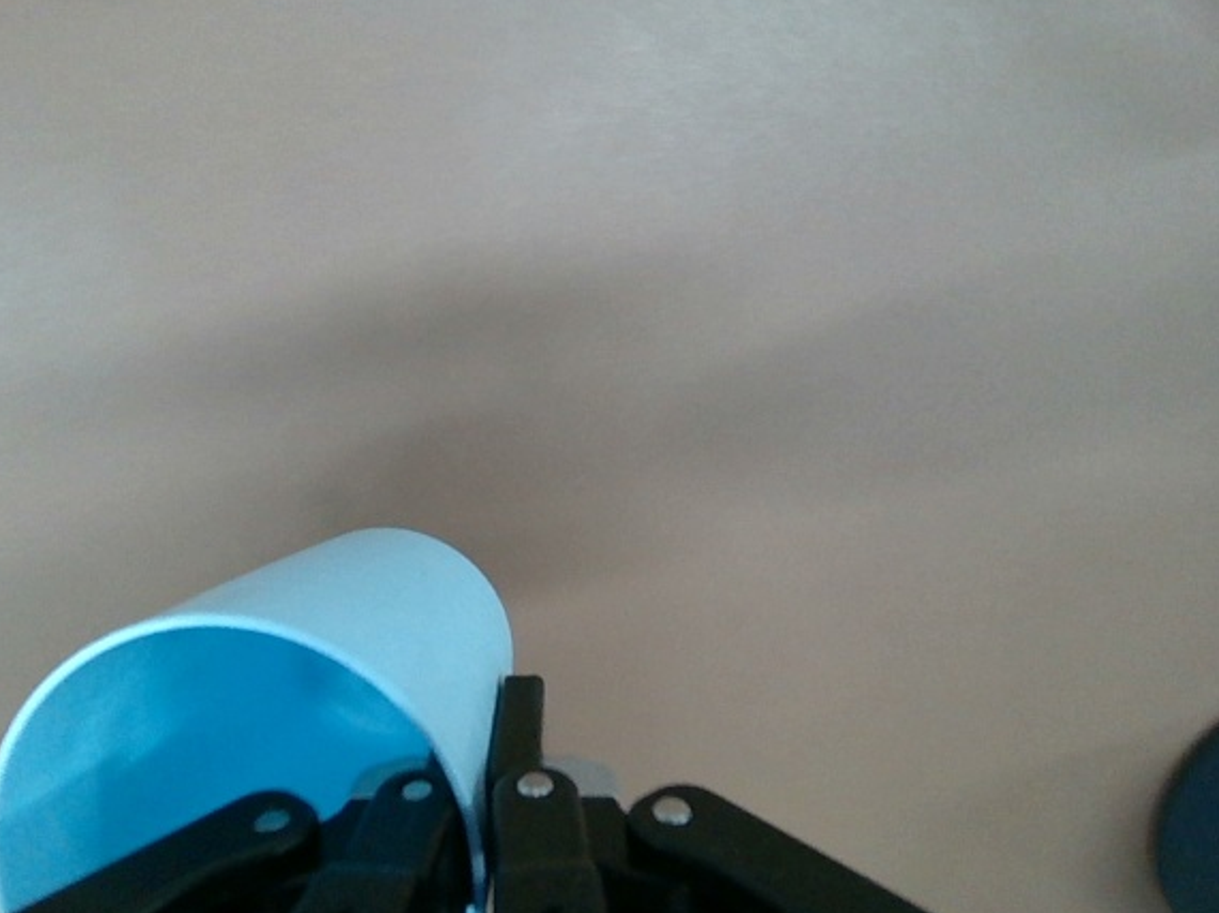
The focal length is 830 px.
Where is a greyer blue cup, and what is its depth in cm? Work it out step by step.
Position in the image: (349, 657)
Edges: (11, 724), (492, 716)
Apparent size = sqrt((492 - 11)^2 + (724 - 716)^2) = 481 px
True size ≈ 7.4 cm
Distance = focal length * true size / apparent size = 830 * 7.4 / 481 = 12.8 cm
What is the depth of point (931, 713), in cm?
35.1
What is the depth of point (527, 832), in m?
0.105
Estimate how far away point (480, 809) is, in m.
0.124
